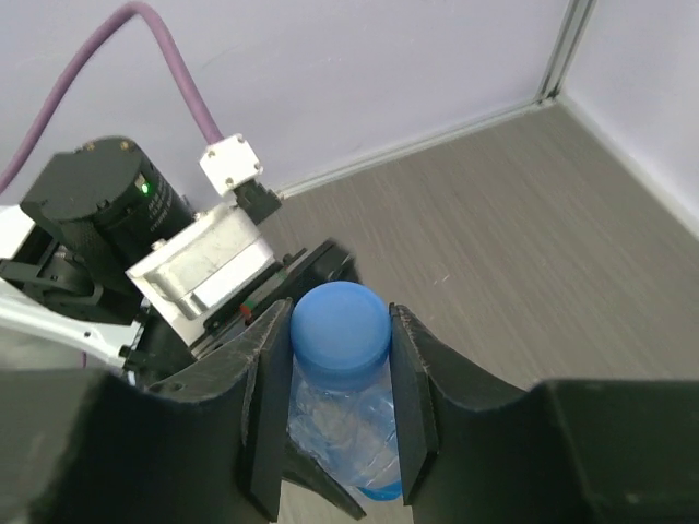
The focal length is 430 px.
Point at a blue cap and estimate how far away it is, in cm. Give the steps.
Location: (341, 321)
Edges: (340, 282), (340, 390)
Size in the image = 390 - 282 = 108 px
Physical size: about 3.3 cm
Distance from the camera = focal length * physical size / size in the image = 430 * 3.3 / 108 = 13.1 cm
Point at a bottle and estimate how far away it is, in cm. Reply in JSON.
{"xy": [341, 409], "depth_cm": 16.6}
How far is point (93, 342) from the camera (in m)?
0.41
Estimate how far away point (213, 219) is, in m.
0.17
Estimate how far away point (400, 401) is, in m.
0.12
